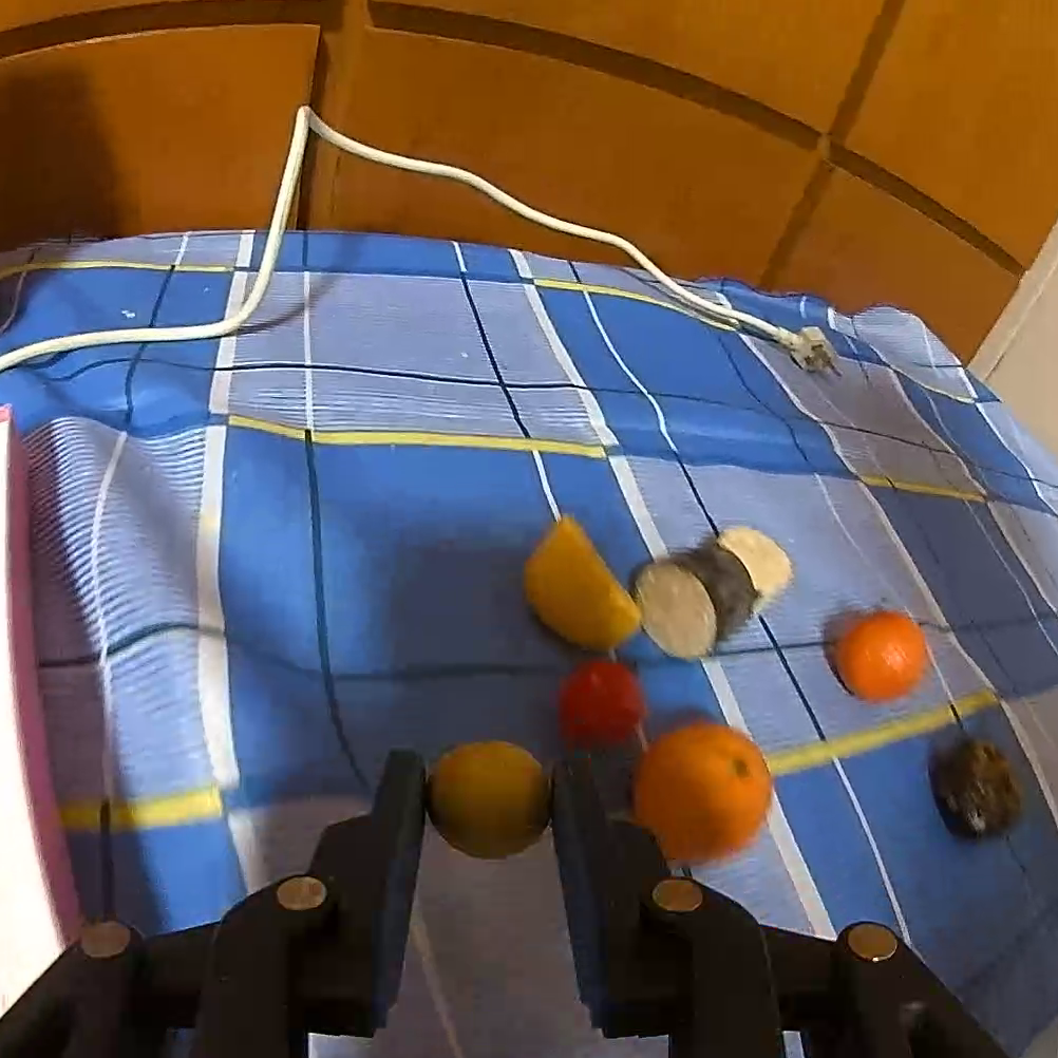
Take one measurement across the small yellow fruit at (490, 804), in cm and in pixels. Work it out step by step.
Actual size ≈ 2.2 cm
Endpoints: (490, 741), (490, 860)
Size in the image = 860 - 741 = 119 px
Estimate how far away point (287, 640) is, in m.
0.185
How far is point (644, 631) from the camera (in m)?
0.223
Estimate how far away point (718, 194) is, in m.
0.406
